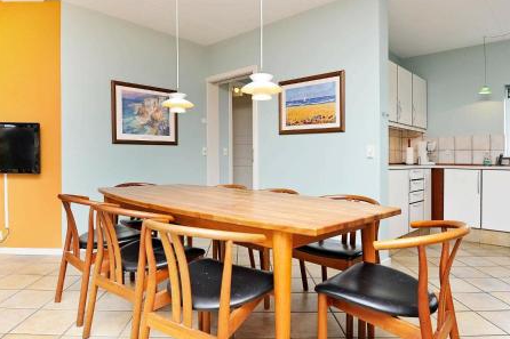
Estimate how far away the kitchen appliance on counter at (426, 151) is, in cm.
504.7
